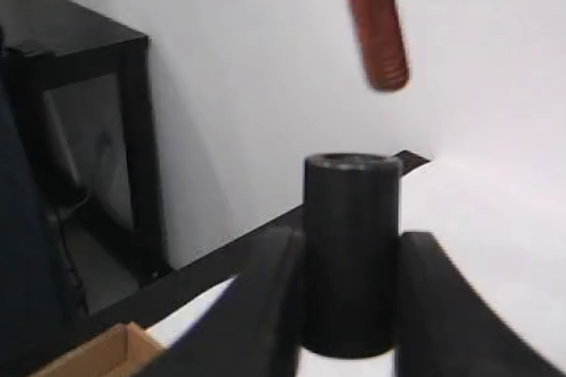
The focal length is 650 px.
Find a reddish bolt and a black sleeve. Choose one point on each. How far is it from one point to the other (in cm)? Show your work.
Reddish bolt: at (370, 13), depth ≈ 11.9 cm
Black sleeve: at (352, 251), depth ≈ 10.8 cm
Difference in the image plane ≈ 4.1 cm
Depth difference = 11.9 - 10.8 = 1.1 cm
Straight-line distance = √(difference in the image plane² + depth difference²) = √(4.1² + 1.1²) = 4.2 cm
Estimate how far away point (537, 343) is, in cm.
65.6
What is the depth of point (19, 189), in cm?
118.5
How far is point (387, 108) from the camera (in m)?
1.023
